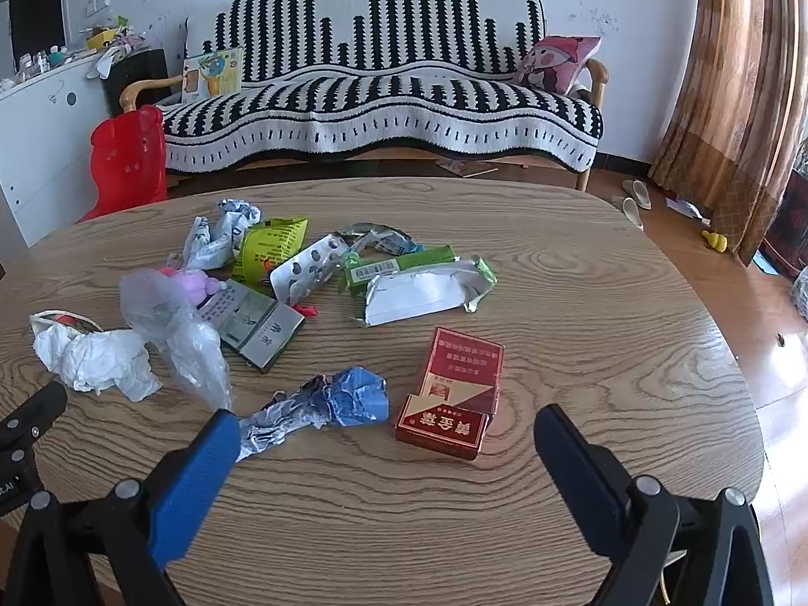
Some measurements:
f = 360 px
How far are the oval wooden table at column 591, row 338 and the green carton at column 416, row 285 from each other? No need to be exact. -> 17 cm
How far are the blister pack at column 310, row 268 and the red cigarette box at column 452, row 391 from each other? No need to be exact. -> 18 cm
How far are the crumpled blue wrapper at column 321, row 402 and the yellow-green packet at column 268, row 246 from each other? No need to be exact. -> 17 cm
